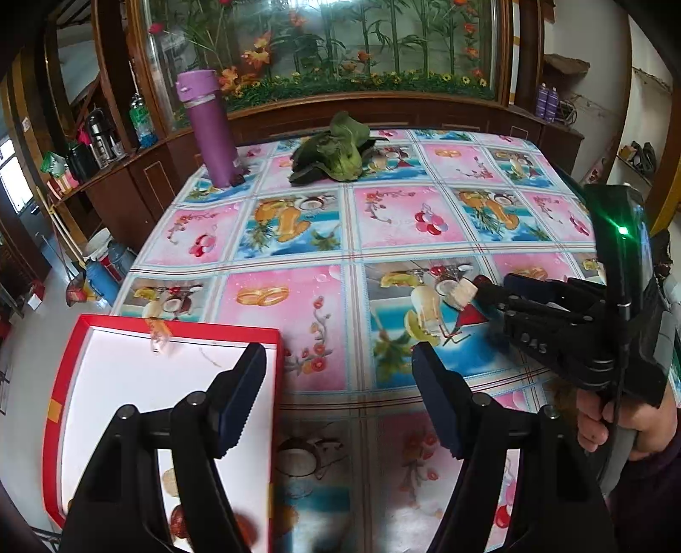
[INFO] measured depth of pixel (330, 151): 317 mm
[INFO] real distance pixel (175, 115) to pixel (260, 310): 1357 mm
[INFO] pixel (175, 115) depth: 950 mm
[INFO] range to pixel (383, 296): 235 mm
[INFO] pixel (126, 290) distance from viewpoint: 252 mm
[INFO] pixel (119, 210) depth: 1053 mm
